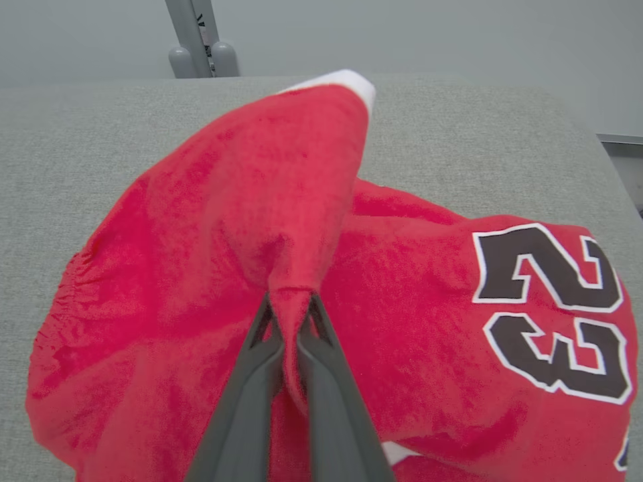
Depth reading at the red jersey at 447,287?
approx. 16.8 cm
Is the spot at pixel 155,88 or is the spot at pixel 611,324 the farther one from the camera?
the spot at pixel 155,88
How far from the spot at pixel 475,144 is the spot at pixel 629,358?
approx. 17.1 cm
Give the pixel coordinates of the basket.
This photo doesn't show any basket.
